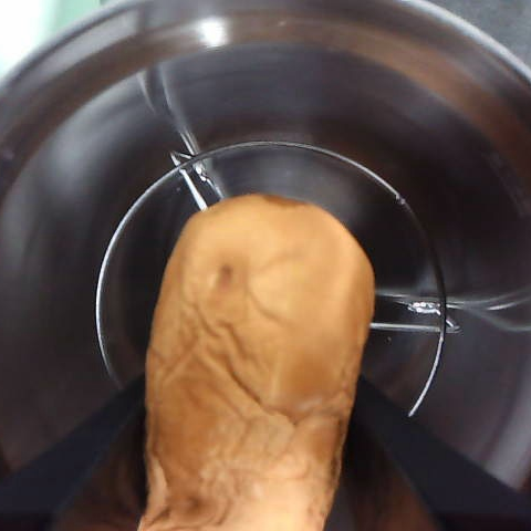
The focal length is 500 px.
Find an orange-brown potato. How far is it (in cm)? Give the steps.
Location: (256, 364)
Endpoints: (147, 352), (356, 390)
Apparent size = sqrt((356 - 147)^2 + (390 - 352)^2) = 212 px
Actual size: about 4.1 cm
Distance = focal length * actual size / apparent size = 500 * 4.1 / 212 = 9.7 cm
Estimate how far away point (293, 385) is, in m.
0.088
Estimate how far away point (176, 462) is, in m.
0.092
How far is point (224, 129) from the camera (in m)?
0.130
